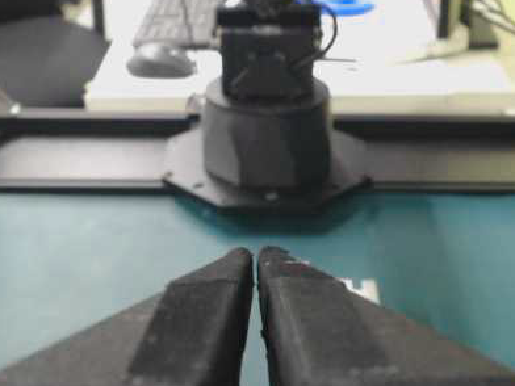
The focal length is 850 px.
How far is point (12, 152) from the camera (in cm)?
78.2
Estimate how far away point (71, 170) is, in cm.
75.1
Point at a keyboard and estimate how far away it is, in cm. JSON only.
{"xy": [181, 12], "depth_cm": 125.4}
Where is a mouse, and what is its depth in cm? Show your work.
Location: (162, 58)
Opposite edges: (129, 60), (191, 60)
Size in the image = 191 - 129 = 62 px
Real size: about 7.5 cm
Distance = focal length * real size / size in the image = 850 * 7.5 / 62 = 102.8 cm
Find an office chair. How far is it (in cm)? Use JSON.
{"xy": [44, 54], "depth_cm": 174.2}
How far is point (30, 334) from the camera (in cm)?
54.1
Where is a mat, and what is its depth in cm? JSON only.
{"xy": [492, 286], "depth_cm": 59.6}
